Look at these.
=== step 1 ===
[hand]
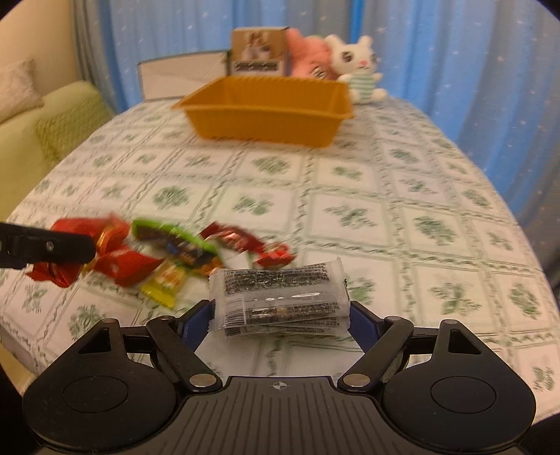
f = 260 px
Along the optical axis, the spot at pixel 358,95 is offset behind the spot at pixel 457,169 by 0.162 metres.
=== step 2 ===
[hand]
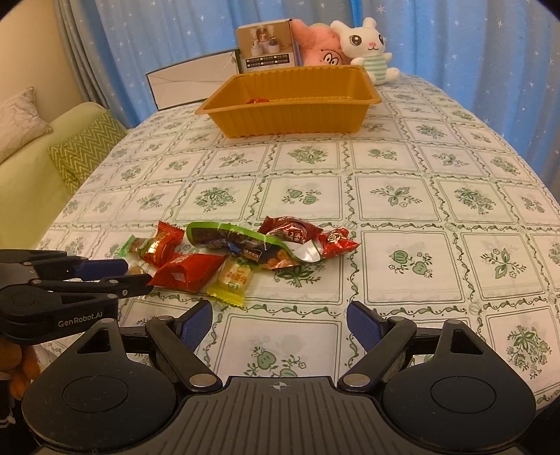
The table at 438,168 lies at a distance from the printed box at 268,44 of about 0.502 metres.
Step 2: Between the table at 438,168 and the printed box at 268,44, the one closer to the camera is the table.
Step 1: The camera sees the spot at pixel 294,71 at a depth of 0.551 metres.
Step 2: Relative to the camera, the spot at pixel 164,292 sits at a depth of 0.217 metres.
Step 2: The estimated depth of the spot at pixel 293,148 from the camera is 0.349 metres.
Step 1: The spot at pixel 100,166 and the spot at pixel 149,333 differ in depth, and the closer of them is the spot at pixel 149,333.
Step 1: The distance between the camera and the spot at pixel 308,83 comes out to 0.447 metres.
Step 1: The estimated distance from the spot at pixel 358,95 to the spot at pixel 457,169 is 0.296 metres.
